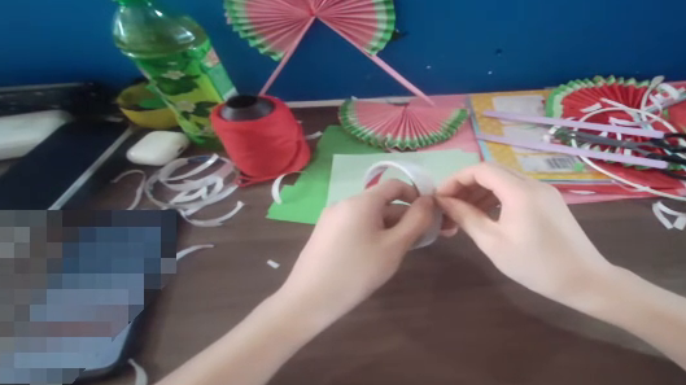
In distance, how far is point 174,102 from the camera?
1.286 feet

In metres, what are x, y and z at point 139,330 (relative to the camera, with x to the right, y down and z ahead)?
(-0.129, 0.118, 0.322)

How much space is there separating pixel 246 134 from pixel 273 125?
0.075 feet

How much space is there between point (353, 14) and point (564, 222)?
307mm

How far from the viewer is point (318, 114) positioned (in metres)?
0.46

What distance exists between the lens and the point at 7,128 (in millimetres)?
484

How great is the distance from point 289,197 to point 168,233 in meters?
0.10

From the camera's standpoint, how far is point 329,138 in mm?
441

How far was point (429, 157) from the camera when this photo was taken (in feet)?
1.29

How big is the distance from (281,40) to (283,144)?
0.14 meters

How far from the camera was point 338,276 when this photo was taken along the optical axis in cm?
23.0

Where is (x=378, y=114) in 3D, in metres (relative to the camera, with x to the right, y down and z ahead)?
(0.039, -0.111, 0.439)

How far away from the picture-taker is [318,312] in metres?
0.23

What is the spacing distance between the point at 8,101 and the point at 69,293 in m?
0.29

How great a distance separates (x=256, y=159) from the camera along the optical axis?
384 millimetres

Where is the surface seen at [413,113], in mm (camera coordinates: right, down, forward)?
(75, -112, 430)

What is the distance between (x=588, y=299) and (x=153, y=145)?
41.4 cm

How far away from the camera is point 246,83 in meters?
0.90
